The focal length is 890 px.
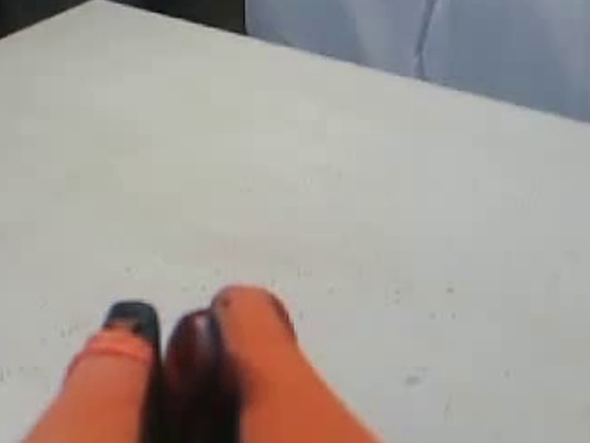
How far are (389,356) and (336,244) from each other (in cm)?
8.3

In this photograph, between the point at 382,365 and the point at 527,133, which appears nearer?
the point at 382,365

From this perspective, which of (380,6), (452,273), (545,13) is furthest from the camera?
(380,6)

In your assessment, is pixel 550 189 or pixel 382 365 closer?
pixel 382 365

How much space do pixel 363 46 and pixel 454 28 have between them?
0.088 meters

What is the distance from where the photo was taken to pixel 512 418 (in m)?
0.363

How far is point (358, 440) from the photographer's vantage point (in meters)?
0.086

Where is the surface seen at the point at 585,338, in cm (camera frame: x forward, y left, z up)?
(39.7, -11.8, -4.7)

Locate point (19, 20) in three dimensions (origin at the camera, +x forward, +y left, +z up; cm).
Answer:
(164.3, 52.6, 38.2)

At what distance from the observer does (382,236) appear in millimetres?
463

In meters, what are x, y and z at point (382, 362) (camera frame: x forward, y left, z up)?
(0.391, -0.035, -0.058)

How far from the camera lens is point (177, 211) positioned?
49.4 cm

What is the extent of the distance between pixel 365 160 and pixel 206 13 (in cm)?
40.6

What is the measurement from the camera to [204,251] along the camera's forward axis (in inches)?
18.21

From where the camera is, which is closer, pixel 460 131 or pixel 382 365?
pixel 382 365

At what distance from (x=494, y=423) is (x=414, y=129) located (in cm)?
22.9

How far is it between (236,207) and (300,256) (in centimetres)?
5.8

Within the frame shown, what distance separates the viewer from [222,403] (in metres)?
0.091

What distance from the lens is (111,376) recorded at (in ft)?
0.310

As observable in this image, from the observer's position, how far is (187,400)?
9.9 cm

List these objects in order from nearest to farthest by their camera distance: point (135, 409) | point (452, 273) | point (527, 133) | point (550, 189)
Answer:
1. point (135, 409)
2. point (452, 273)
3. point (550, 189)
4. point (527, 133)

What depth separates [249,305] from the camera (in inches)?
4.51

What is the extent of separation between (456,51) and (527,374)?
398 mm
